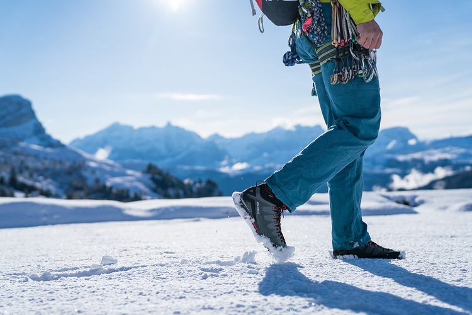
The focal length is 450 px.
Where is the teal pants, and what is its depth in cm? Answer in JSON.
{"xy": [335, 151], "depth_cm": 174.2}
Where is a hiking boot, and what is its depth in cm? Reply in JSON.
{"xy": [369, 252], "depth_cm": 190.7}
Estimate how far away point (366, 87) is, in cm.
179.2
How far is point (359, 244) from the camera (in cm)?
190.8
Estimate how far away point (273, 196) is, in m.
1.759
